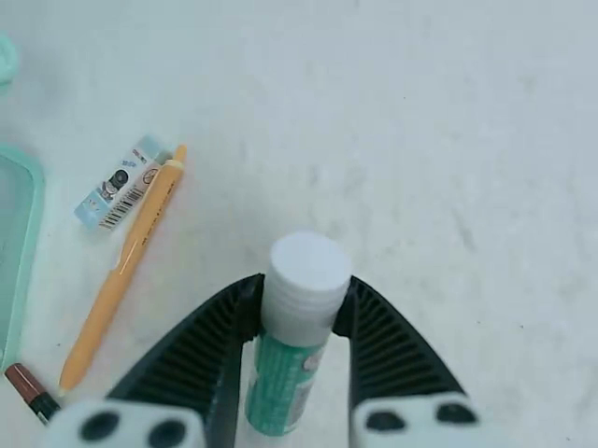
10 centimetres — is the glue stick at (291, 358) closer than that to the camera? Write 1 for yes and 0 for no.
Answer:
0
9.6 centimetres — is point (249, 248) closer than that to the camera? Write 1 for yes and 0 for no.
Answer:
0
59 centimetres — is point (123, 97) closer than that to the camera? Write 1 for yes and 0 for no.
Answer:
1
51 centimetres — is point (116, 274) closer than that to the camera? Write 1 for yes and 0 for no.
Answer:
1
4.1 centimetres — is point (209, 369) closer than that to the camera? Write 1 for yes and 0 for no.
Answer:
0
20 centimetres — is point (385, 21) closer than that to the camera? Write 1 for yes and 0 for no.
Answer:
0
